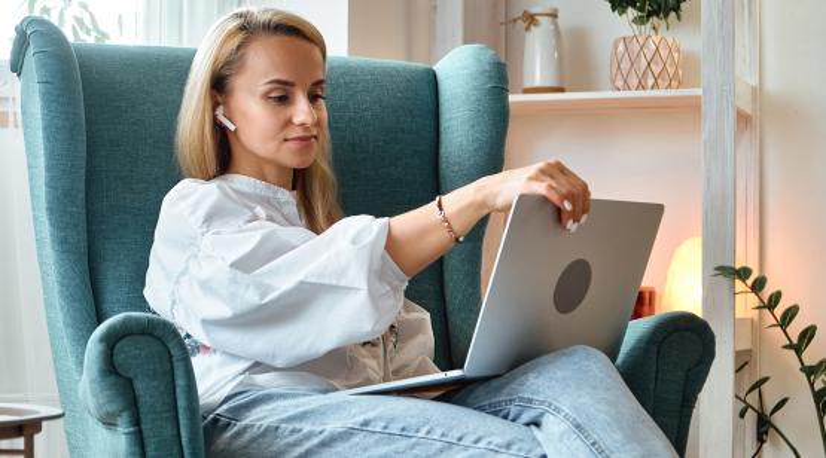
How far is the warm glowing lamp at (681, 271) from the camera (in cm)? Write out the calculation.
Edges: (697, 236), (697, 315)
Physical span ~ 16.2 cm
Span in pixels = 315 - 236 = 79 px
Focal length ~ 1330 px
Distance = focal length * physical span / span in pixels = 1330 * 16.2 / 79 = 272.7 cm
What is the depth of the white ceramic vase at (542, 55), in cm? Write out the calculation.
Edges: (539, 9), (544, 92)
Physical span ~ 18.5 cm
Span in pixels = sqrt((544 - 539)**2 + (92 - 9)**2) = 83 px
Distance = focal length * physical span / span in pixels = 1330 * 18.5 / 83 = 296.4 cm
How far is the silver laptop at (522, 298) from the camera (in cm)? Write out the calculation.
Edges: (350, 391), (662, 205)
Physical span ~ 43.7 cm
Span in pixels = sqrt((662 - 350)**2 + (391 - 205)**2) = 363 px
Distance = focal length * physical span / span in pixels = 1330 * 43.7 / 363 = 160.1 cm
